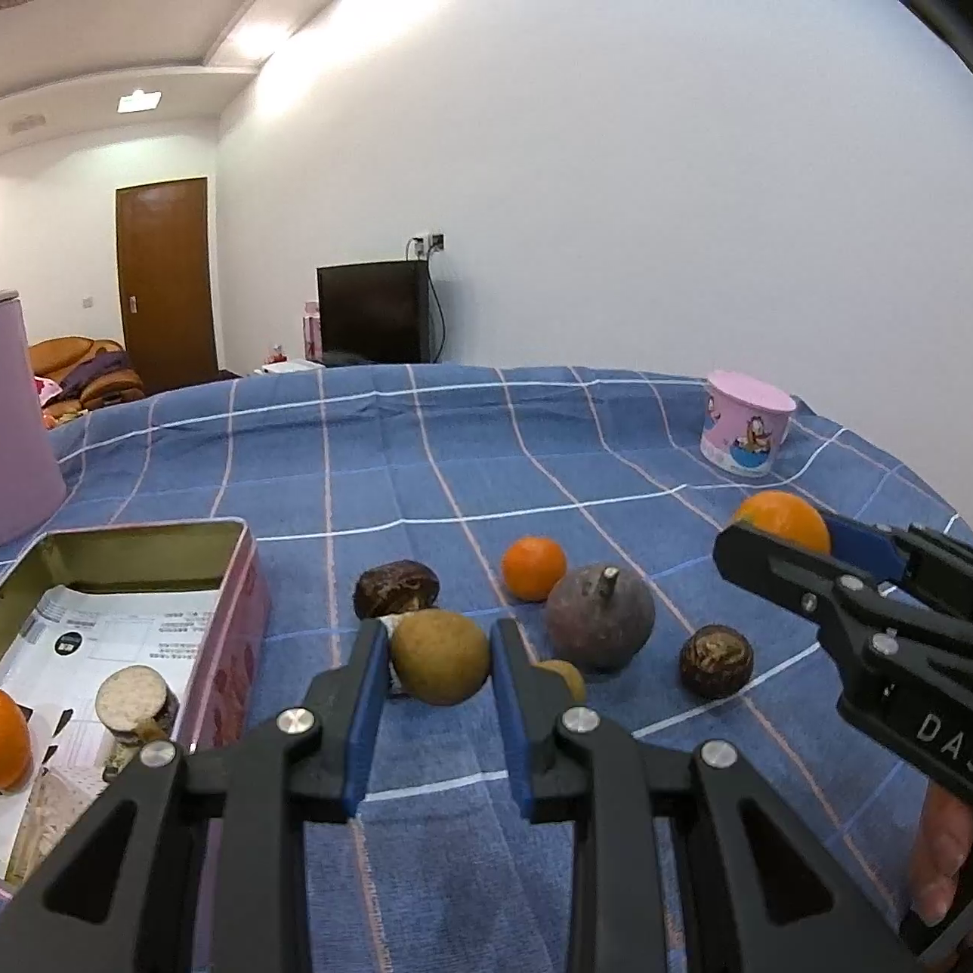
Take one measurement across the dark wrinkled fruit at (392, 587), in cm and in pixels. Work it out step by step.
Actual size ≈ 4.0 cm
Endpoints: (353, 594), (438, 580)
Size in the image = sqrt((438 - 353)^2 + (594 - 580)^2) = 86 px
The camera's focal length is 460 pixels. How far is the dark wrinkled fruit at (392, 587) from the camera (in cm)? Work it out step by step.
Depth = focal length * actual size / size in the image = 460 * 4.0 / 86 = 21.4 cm
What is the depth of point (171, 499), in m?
0.333
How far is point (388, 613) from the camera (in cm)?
20.4
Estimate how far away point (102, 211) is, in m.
2.480
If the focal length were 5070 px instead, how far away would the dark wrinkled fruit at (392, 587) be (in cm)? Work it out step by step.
Depth = focal length * actual size / size in the image = 5070 * 4.0 / 86 = 235.8 cm
